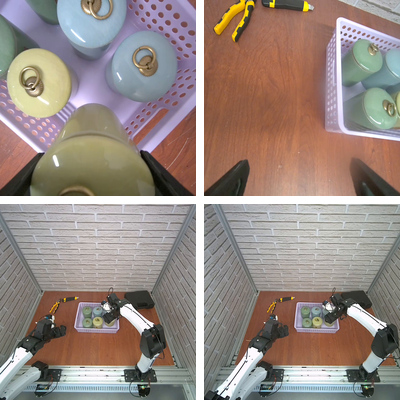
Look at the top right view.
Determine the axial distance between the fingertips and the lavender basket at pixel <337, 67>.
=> 160 millimeters
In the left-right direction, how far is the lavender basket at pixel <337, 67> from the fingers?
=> 73 millimeters to the right
